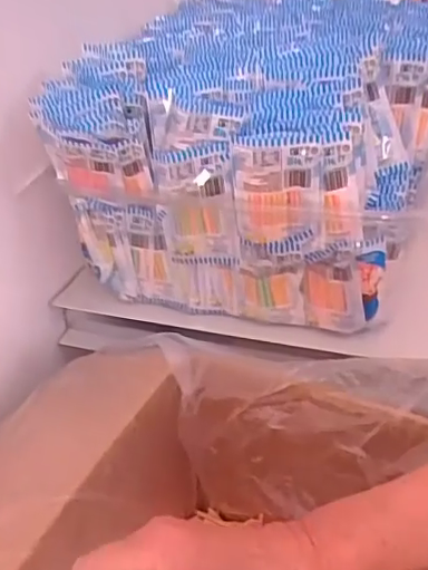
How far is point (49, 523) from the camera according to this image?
372mm

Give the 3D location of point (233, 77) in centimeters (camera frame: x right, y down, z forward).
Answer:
(1.5, -17.2, 53.4)

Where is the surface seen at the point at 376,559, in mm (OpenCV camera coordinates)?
(79, 133, 302)

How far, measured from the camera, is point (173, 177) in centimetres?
49.3

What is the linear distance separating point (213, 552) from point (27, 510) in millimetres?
148

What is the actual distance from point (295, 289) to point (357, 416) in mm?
128

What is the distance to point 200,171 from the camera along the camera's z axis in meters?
0.495

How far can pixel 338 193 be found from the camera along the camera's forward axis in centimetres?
46.8

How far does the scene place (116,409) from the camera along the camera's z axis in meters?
0.460

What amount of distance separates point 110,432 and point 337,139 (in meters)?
0.261

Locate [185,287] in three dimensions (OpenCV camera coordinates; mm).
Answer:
(-26, 2, 572)

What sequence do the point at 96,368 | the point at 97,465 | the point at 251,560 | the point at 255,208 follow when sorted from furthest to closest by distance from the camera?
the point at 96,368
the point at 255,208
the point at 97,465
the point at 251,560

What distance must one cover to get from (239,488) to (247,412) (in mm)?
116

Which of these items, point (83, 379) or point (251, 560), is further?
point (83, 379)

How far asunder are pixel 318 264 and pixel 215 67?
0.191 m

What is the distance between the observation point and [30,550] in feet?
1.172

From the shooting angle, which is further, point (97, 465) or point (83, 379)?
point (83, 379)

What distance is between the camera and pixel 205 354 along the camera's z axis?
50.9 cm

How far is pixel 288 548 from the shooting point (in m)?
0.305

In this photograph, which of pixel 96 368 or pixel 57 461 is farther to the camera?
pixel 96 368

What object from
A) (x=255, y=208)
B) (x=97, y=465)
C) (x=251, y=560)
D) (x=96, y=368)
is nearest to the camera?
(x=251, y=560)

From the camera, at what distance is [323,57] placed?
52.0 centimetres

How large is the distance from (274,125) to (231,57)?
123 mm
